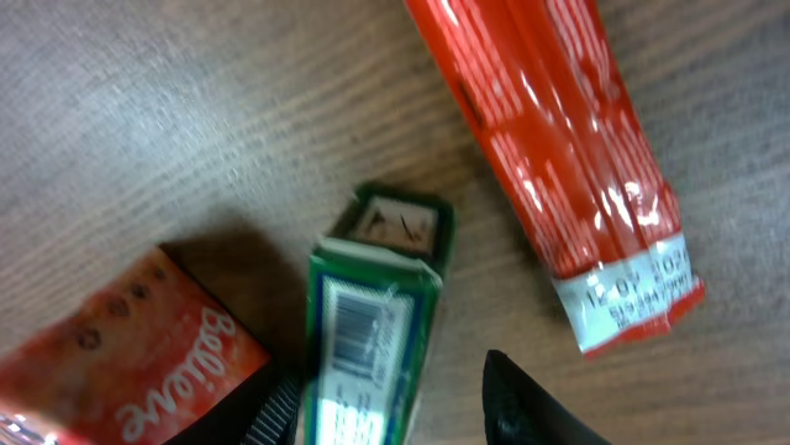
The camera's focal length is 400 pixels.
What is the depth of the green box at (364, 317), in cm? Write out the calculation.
Physical size ≈ 2.6 cm
Edge pixels: (308, 304), (430, 334)
Size in pixels = √((430 - 308)² + (334 - 304)²) = 126 px
Depth = focal length × physical size / size in pixels = 400 × 2.6 / 126 = 8.3 cm
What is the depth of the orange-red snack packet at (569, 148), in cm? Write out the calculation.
Physical size ≈ 2.9 cm
Edge pixels: (501, 183), (635, 116)
Size in pixels = √((635 - 501)² + (183 - 116)²) = 150 px
Depth = focal length × physical size / size in pixels = 400 × 2.9 / 150 = 7.7 cm
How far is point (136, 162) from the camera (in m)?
0.109
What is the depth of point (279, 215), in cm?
11.0
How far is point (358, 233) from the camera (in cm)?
8.5
